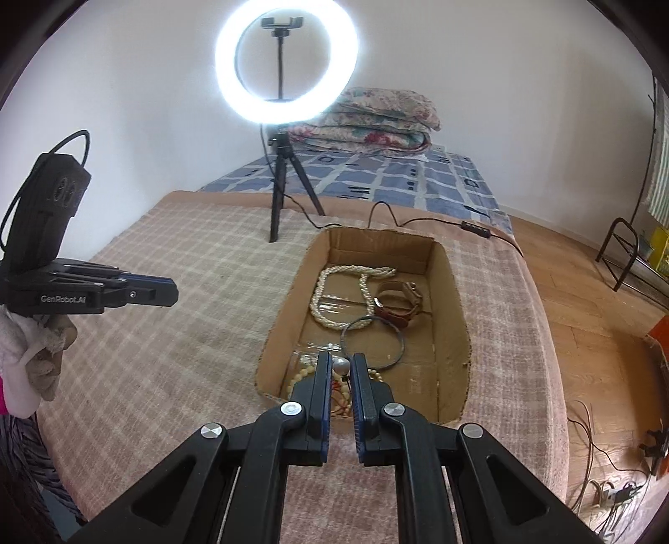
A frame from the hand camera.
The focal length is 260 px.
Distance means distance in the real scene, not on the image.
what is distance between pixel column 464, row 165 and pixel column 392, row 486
~130.5cm
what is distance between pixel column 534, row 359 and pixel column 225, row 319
~40.0cm
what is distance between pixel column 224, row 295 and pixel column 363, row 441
~32.7cm
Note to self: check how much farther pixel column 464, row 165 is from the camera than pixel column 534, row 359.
~80.1cm
